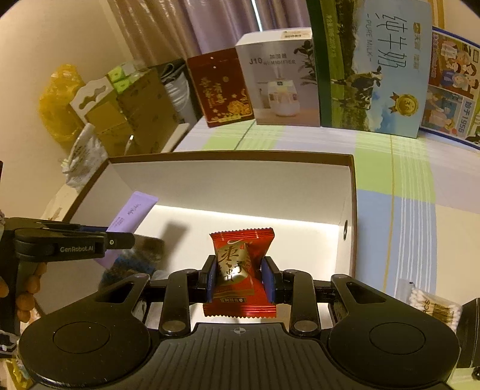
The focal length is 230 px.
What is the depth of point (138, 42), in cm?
121.2
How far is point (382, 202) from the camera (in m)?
0.268
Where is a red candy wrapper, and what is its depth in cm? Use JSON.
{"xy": [239, 293], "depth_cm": 12.4}
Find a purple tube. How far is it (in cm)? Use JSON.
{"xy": [140, 203], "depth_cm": 25.8}
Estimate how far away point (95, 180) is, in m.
0.287
